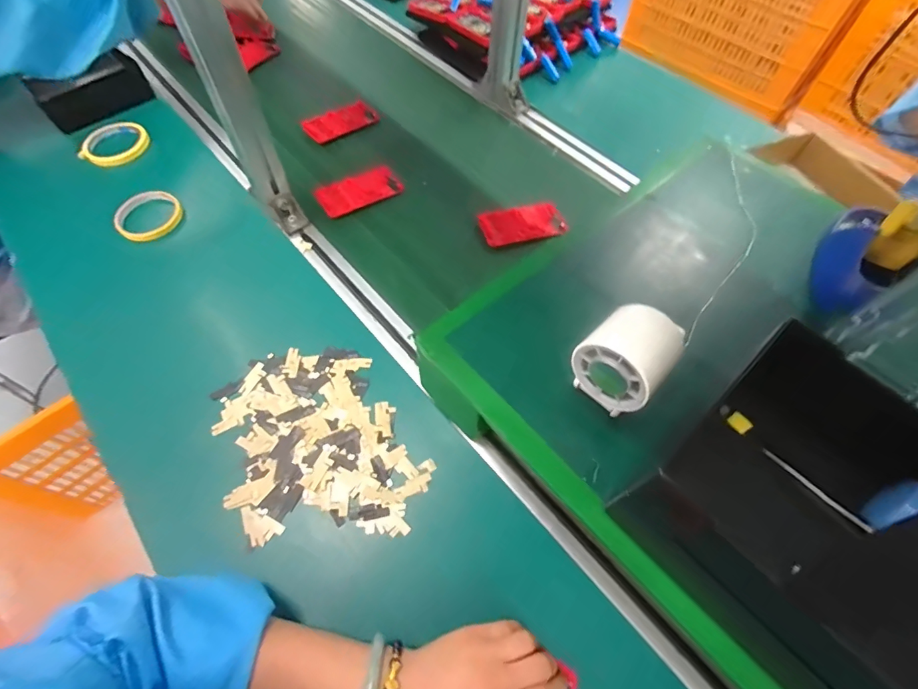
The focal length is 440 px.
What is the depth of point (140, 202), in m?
0.617
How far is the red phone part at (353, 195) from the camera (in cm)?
66.2
